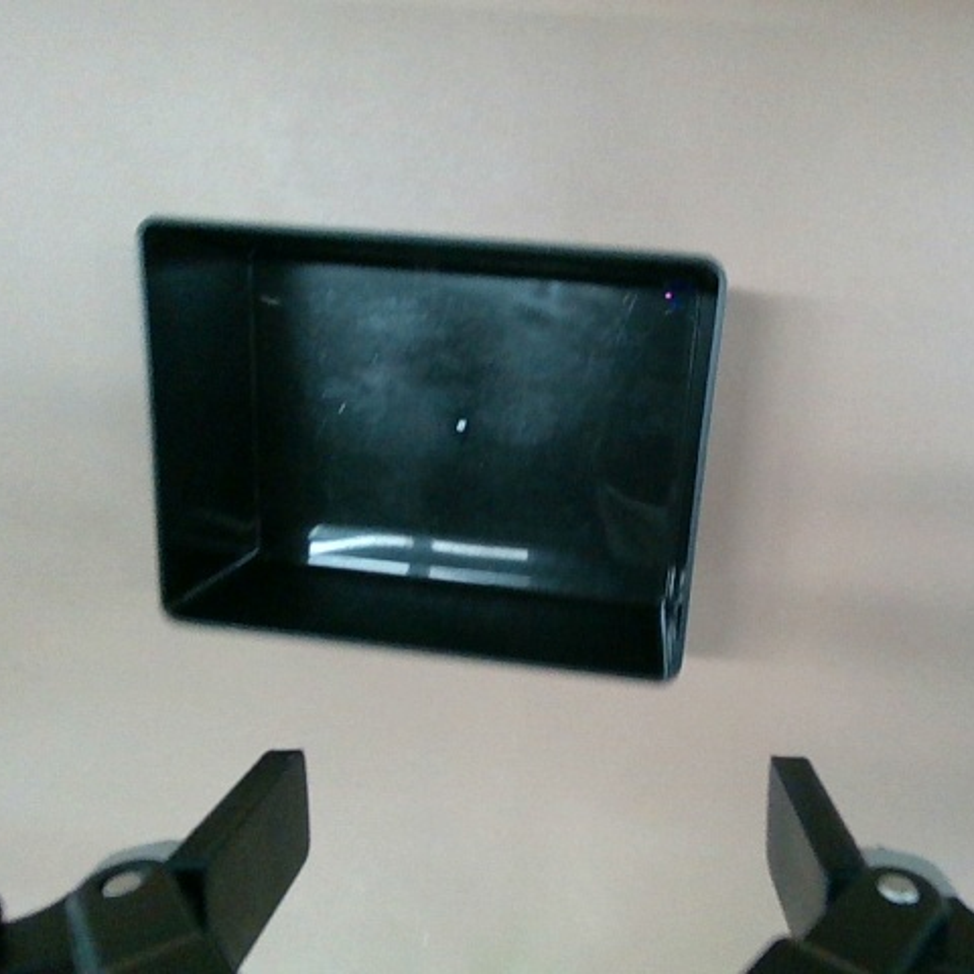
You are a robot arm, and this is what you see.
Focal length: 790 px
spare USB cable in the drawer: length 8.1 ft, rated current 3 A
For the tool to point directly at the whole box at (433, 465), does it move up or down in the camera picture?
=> up
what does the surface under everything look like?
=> It's a plain, pale beige or pinkish surface.
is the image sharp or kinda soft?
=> It's a bit soft and grainy, without much crisp detail.
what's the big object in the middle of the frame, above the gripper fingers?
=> an empty black plastic bin
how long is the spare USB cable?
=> The spare USB cable is 8.1 ft long.
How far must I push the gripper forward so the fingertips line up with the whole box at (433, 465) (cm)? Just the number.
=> 37.6
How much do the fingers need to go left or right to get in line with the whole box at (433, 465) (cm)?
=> left 9.7
